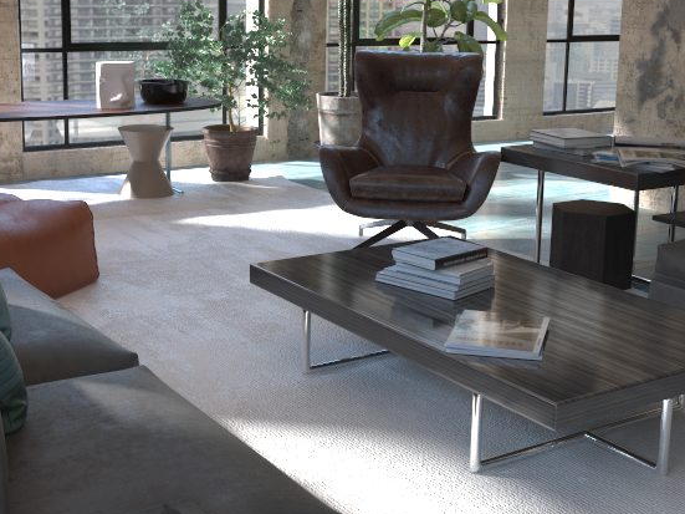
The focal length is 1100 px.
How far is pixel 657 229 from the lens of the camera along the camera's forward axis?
19.6 feet

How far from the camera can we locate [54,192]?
658 cm

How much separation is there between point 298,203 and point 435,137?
3.93 feet

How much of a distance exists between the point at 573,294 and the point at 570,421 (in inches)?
36.9

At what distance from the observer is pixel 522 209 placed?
640 centimetres

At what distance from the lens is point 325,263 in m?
3.87

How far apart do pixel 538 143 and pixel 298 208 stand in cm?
176

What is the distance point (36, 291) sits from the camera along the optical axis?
329cm

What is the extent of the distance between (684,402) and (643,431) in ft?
0.74

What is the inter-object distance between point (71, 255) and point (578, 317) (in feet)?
7.15

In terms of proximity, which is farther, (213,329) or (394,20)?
(394,20)

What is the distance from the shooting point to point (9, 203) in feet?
15.0

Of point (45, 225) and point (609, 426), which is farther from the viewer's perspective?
point (45, 225)

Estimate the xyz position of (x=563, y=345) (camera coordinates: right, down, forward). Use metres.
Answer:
(0.61, 0.24, 3.06)

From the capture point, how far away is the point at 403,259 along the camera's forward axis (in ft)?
11.7

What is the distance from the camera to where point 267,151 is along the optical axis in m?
7.91

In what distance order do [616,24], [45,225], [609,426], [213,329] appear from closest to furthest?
[609,426] < [213,329] < [45,225] < [616,24]

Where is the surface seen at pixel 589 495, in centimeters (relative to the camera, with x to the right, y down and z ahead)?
(63, 61, 287)

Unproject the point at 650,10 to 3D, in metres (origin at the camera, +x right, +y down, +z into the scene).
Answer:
(1.78, -1.42, 6.26)

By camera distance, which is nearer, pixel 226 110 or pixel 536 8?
pixel 226 110

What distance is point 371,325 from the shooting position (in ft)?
10.7

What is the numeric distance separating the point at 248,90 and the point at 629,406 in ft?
17.8

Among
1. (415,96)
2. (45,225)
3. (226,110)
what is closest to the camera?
(45,225)
